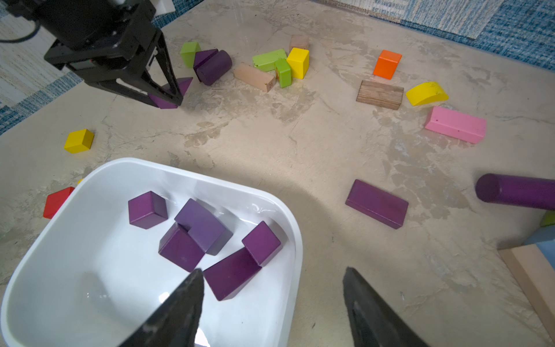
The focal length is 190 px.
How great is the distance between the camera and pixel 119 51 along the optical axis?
0.162 m

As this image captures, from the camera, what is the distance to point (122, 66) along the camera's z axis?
17.9 cm

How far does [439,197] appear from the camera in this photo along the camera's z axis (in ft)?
0.747

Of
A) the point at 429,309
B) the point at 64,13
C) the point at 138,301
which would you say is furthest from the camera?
the point at 138,301

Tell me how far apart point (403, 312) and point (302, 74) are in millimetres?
323

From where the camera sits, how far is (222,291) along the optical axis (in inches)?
6.81

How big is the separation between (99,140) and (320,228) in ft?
1.228

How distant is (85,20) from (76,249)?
8.25 inches

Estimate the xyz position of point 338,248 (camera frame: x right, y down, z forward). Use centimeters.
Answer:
(7.2, 7.8, 21.6)

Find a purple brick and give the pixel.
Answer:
(184, 84)

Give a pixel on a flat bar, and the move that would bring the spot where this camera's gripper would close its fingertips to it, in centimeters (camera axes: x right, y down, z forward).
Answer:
(376, 203), offset (11.4, -1.8, 12.3)

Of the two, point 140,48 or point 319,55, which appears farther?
point 319,55

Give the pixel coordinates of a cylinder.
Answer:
[516, 192]

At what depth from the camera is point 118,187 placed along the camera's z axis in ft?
0.764

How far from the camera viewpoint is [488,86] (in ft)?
0.948

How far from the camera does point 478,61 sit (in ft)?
1.028

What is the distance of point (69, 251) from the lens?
206mm

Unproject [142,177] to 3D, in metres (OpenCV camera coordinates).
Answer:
(-0.156, 0.006, 0.231)

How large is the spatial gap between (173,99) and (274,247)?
208mm

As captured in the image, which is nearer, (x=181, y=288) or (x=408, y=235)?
(x=181, y=288)
